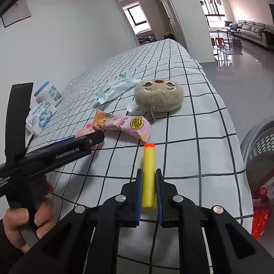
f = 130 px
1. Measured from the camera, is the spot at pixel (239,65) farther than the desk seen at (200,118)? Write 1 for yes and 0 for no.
1
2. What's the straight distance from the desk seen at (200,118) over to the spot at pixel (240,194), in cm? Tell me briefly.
Between the desk seen at (200,118) and the spot at pixel (240,194), the distance is 11.0 cm.
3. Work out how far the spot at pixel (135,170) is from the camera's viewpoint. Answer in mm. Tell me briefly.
The z-distance from the camera to the spot at pixel (135,170) is 150 mm.
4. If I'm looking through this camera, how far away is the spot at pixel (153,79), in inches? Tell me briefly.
The z-distance from the camera to the spot at pixel (153,79) is 7.4 in.
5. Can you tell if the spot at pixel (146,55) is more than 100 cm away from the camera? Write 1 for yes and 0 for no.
0
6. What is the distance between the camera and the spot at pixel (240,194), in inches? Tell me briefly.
The camera sees the spot at pixel (240,194) at a depth of 3.2 in.
